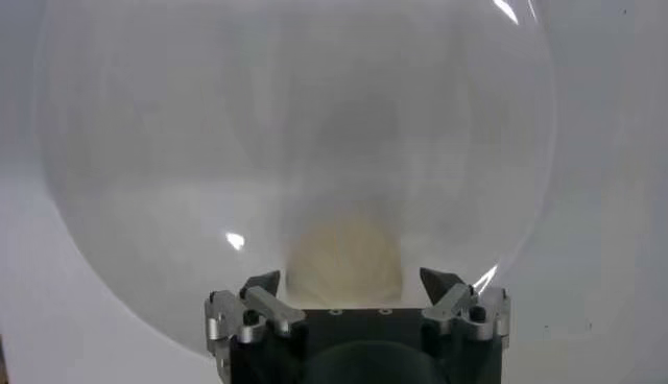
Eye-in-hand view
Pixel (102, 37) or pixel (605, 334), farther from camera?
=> pixel (605, 334)
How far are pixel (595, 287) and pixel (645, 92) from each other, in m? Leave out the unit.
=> 0.161
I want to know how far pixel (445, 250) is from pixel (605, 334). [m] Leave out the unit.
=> 0.186
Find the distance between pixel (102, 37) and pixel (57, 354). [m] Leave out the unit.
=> 0.206
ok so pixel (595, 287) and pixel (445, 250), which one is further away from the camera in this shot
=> pixel (595, 287)
